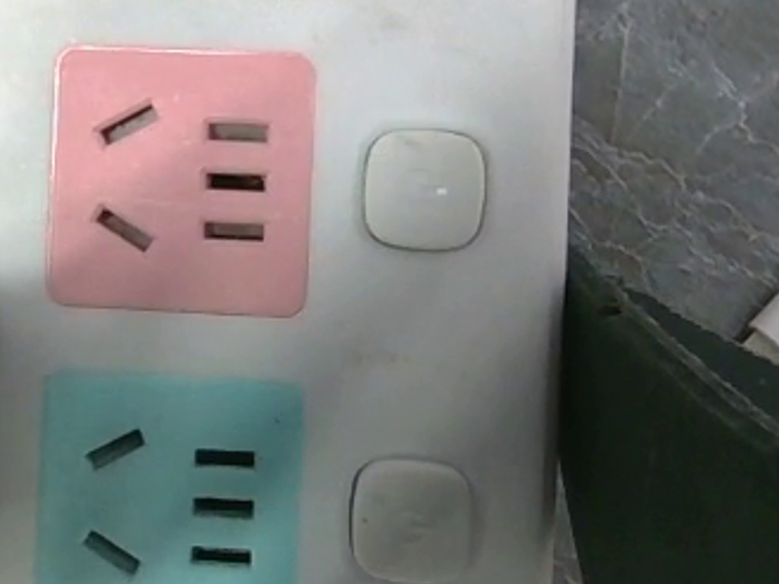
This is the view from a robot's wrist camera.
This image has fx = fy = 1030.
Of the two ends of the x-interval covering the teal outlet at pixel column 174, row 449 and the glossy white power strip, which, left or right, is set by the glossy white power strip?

Right

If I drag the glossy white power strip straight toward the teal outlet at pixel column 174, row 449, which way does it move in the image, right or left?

Left

